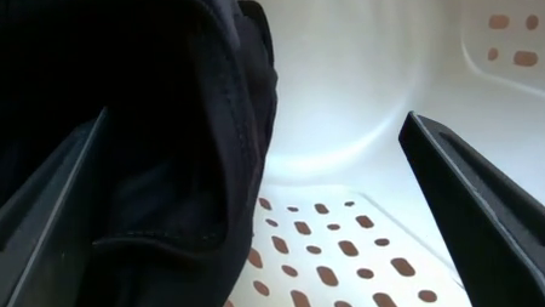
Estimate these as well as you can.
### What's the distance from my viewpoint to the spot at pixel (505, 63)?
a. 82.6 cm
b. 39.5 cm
b. 39.5 cm

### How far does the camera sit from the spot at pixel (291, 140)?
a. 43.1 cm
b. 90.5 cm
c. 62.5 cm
a. 43.1 cm

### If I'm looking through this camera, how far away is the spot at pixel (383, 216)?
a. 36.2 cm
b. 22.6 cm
a. 36.2 cm

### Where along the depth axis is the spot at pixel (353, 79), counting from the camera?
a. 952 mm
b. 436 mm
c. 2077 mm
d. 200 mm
b. 436 mm

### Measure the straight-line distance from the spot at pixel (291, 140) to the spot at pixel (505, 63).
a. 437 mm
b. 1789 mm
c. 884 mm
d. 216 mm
d. 216 mm

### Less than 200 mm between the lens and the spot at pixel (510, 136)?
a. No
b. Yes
a. No

